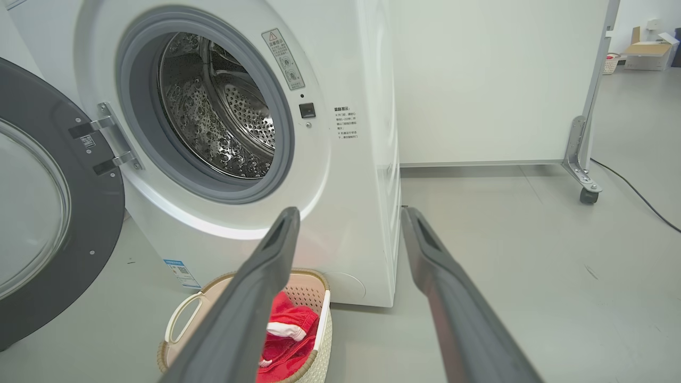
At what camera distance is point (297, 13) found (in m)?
0.289

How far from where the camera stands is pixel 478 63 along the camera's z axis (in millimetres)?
787

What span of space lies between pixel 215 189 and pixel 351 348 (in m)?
0.411

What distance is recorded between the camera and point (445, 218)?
2.674 feet

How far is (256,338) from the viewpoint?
0.211ft

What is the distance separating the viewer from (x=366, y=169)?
0.378m

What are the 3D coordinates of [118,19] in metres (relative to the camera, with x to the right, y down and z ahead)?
(-0.276, -0.216, 0.318)

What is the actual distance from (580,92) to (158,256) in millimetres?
1466

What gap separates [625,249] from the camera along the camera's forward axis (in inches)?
23.31

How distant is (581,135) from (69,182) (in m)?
1.309

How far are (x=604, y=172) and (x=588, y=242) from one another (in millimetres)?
401

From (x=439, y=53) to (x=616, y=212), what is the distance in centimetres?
68.0

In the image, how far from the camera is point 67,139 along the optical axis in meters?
0.398

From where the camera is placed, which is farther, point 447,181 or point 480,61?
point 447,181

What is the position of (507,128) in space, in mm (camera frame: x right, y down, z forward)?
(577, -208, 872)

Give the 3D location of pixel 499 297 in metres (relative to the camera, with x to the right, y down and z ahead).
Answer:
(0.349, 0.232, 0.554)

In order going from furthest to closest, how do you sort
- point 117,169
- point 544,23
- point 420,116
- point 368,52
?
1. point 420,116
2. point 544,23
3. point 117,169
4. point 368,52

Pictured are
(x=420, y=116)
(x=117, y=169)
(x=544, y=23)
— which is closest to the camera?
(x=117, y=169)

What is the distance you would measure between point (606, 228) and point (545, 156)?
0.321 meters

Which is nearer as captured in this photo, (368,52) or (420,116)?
(368,52)

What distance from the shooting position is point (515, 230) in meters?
0.718

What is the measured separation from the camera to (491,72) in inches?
31.16

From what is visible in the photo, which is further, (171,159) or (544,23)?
(544,23)
